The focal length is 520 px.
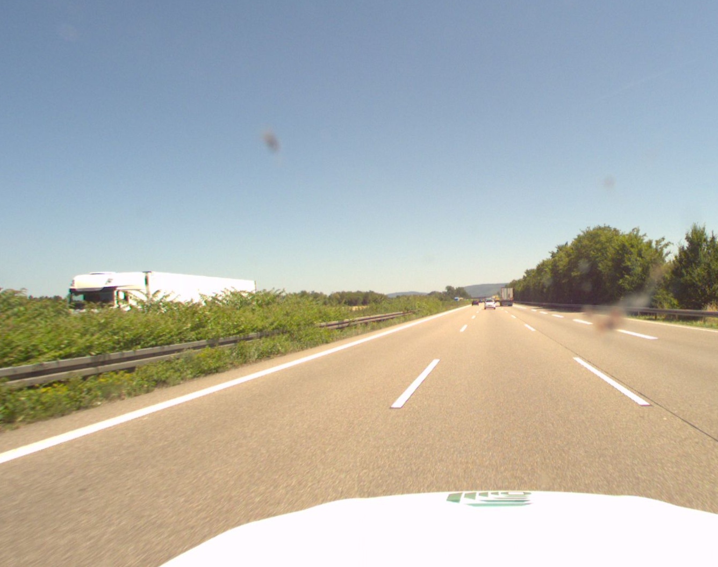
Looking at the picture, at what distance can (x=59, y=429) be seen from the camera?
7.45 metres

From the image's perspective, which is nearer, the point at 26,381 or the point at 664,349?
the point at 26,381

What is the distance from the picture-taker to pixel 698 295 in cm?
2703

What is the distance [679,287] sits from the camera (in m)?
29.7

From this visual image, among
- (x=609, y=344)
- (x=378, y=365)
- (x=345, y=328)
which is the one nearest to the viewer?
(x=378, y=365)

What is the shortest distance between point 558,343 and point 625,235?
33.8m

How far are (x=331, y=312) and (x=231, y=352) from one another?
32.3 feet

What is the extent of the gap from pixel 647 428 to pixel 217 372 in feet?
32.0

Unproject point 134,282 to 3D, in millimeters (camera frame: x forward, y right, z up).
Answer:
(31862, -11495, 26)

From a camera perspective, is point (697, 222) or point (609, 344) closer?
point (609, 344)

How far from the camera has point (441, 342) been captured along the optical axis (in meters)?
18.8

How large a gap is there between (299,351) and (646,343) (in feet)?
37.1

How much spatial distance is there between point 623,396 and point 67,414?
8.04m

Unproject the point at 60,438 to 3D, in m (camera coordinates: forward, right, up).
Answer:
(6.96, -3.27, -1.77)

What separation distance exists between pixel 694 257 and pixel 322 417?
30.7m

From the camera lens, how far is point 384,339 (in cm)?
2107

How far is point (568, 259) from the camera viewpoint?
2582 inches

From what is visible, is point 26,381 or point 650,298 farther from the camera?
point 650,298

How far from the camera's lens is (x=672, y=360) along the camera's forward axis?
1098 centimetres

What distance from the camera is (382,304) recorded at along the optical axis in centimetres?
3719

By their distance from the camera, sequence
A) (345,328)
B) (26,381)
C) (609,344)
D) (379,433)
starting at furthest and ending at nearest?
(345,328) → (609,344) → (26,381) → (379,433)

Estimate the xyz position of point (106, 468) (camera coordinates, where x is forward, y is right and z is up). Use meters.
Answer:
(5.57, -2.25, -1.72)

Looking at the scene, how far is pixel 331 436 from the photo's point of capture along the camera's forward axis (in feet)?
19.8
